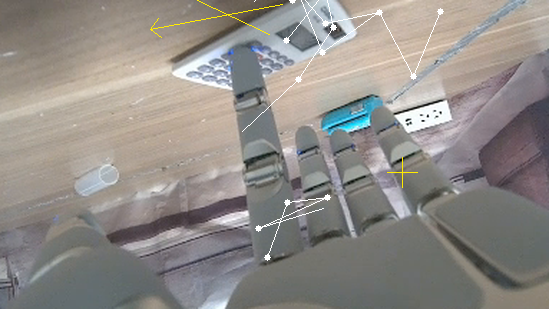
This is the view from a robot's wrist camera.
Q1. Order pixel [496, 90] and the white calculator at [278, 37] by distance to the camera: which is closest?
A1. the white calculator at [278, 37]

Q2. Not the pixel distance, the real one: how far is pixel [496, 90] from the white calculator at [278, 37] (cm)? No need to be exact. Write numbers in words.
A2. seventy-six centimetres

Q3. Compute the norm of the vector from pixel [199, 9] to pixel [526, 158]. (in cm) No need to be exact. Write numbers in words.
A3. eighty-four centimetres

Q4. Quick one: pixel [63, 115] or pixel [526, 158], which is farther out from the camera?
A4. pixel [526, 158]

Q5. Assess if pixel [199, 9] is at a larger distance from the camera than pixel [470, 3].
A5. no

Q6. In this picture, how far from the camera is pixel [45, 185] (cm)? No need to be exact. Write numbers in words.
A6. forty centimetres

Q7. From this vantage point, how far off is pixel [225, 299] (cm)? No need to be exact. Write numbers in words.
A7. seventy-three centimetres

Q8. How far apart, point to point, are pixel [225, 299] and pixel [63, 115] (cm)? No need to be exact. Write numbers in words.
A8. sixty-two centimetres

